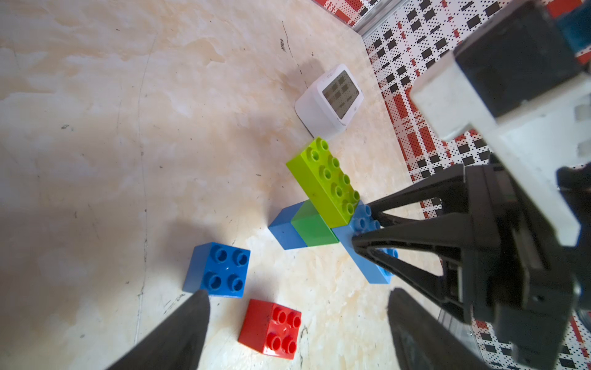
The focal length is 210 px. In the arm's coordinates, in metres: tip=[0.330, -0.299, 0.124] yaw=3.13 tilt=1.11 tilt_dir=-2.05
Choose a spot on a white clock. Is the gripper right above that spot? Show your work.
White clock: at (329, 103)
Where the gripper would land: (229, 298)
Error right in the picture: about 0.104 m
Error up in the picture: about 0.224 m
Picture right, in the arm's axes = (cos(yaw), sin(yaw)) = (cos(3.13), sin(3.13)) = (-1.000, 0.012)
Picture up, in the arm's axes = (-sin(yaw), cos(yaw)) = (-0.012, -1.000)
Move = error right * picture right + error up * picture up = 0.104 * (-1.000, 0.012) + 0.224 * (-0.012, -1.000) = (-0.107, -0.223) m
Target = tip + move = (0.330, -0.299) + (-0.107, -0.223) = (0.223, -0.522) m
Length of the move = sqrt((-0.107)^2 + (-0.223)^2) = 0.247 m
Lined up (within 0.02 m)? 0.247 >= 0.02, so no
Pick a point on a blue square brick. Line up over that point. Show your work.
Blue square brick: at (218, 266)
Where the gripper would land: (229, 298)
Error right in the picture: about -0.011 m
Error up in the picture: about 0.019 m
Picture right, in the arm's axes = (cos(yaw), sin(yaw)) = (cos(3.13), sin(3.13)) = (-1.000, 0.012)
Picture up, in the arm's axes = (-sin(yaw), cos(yaw)) = (-0.012, -1.000)
Move = error right * picture right + error up * picture up = -0.011 * (-1.000, 0.012) + 0.019 * (-0.012, -1.000) = (0.011, -0.019) m
Target = tip + move = (0.330, -0.299) + (0.011, -0.019) = (0.341, -0.318) m
Length of the move = sqrt(0.011^2 + (-0.019)^2) = 0.022 m
Lined up already (within 0.02 m)? 0.022 >= 0.02, so no
